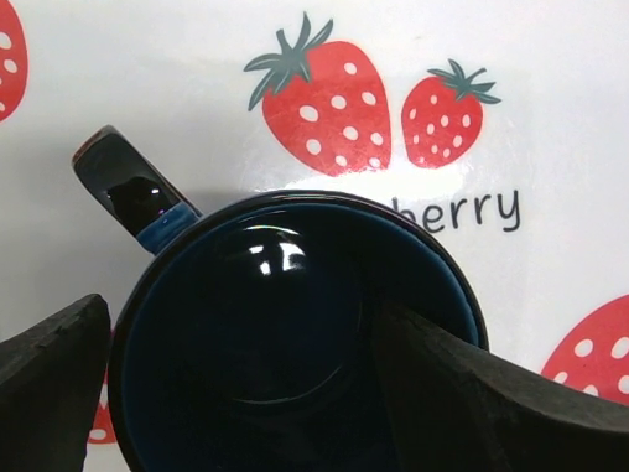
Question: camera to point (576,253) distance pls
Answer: around 0.230 m

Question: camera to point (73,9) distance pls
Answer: around 0.182 m

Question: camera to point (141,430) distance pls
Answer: around 0.121 m

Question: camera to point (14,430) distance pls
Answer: around 0.083 m

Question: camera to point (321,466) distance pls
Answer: around 0.140 m

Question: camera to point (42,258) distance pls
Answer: around 0.187 m

